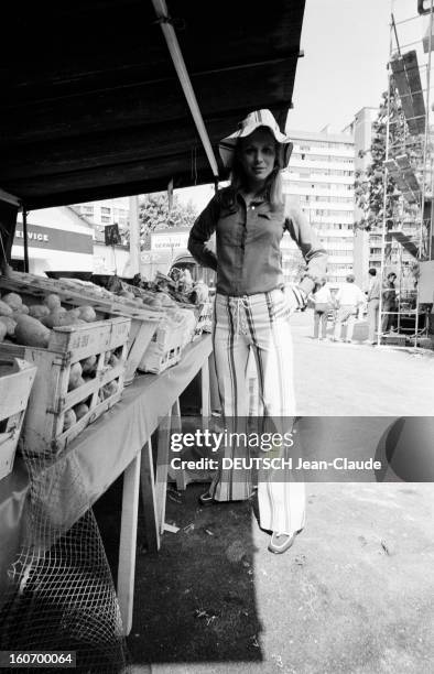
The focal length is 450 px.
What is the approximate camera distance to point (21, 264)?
24.3 feet

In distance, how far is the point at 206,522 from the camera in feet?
8.91

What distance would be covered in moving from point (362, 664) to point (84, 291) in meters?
2.06

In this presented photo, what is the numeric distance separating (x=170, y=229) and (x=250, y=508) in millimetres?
15834

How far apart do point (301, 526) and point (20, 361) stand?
2.02 metres

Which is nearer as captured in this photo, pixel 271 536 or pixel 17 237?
pixel 271 536

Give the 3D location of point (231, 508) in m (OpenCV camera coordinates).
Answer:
(0.10, 1.10, 2.87)

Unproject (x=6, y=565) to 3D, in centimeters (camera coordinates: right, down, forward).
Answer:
(-47, 51, 99)

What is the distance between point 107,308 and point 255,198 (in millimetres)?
1020

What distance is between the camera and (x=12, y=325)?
1492 millimetres

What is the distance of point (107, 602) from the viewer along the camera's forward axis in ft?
5.06

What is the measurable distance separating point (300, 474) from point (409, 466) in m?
1.43

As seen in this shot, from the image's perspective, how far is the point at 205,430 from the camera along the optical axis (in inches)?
151

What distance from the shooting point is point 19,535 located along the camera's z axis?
1045 millimetres

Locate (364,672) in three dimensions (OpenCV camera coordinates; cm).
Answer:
(54, 124, 165)

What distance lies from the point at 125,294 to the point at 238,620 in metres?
1.90

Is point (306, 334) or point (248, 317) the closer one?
point (248, 317)

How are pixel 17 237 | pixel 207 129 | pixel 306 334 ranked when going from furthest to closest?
pixel 17 237 → pixel 306 334 → pixel 207 129

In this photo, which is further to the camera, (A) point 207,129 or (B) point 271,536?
(A) point 207,129

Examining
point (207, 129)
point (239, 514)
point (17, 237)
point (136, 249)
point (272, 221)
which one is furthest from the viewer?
point (17, 237)

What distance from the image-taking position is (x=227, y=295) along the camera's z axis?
2.45 m

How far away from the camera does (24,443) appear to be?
118 cm

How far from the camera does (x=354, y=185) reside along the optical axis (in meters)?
19.7
